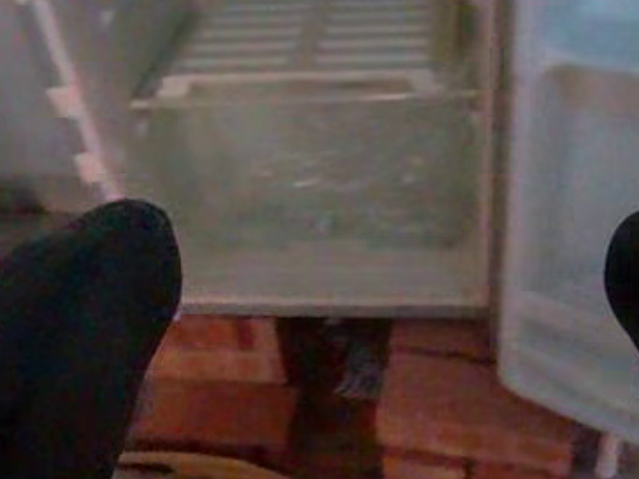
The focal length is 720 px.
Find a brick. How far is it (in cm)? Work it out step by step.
Pixel: (448, 407)
Edge pixels: (381, 397), (575, 427)
Apparent span = √((575 - 381)² + (427 - 397)²) = 196 px
Actual span ≈ 20.3 cm
Depth = focal length × actual span / apparent span = 720 × 20.3 / 196 = 74.6 cm
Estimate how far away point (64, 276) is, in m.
0.076
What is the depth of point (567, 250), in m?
0.632
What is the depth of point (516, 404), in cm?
75.6
